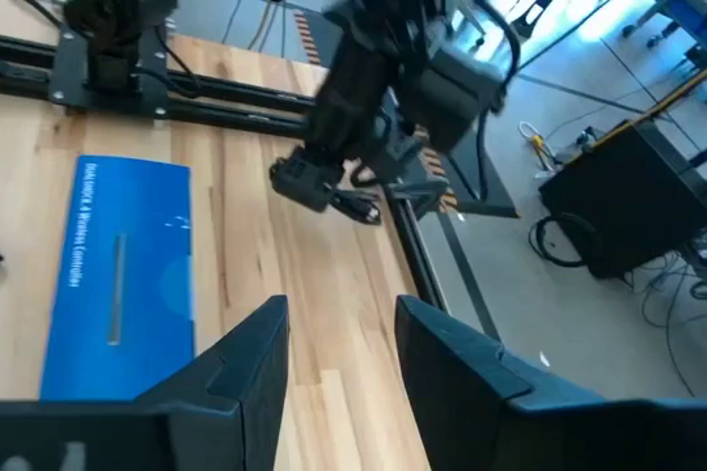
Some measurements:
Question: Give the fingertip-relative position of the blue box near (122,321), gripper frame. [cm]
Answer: 9.9 centimetres to the left, then 5.2 centimetres down, then 7.8 centimetres forward

